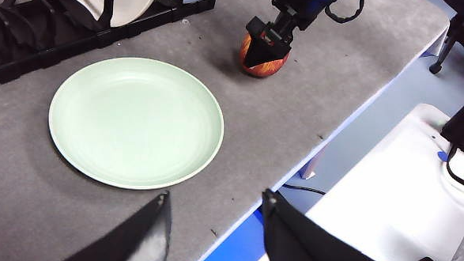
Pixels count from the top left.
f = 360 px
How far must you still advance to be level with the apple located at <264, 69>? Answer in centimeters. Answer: 41.7 centimeters.
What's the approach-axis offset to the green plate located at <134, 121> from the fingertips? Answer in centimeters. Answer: 30.2 centimeters.
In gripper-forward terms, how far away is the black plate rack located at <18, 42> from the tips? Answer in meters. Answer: 0.354 meters.
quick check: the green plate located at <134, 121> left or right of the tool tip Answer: Left.
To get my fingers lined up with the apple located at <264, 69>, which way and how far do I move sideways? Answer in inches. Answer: Right by 2.8 inches.
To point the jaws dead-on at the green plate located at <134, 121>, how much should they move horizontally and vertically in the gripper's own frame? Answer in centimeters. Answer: Left by 10.1 centimeters, then down by 7.4 centimeters.
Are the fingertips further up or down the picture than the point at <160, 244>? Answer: Up.
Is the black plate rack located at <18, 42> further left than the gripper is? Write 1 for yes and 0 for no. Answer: 1
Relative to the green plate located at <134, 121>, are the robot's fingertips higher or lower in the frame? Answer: Lower.
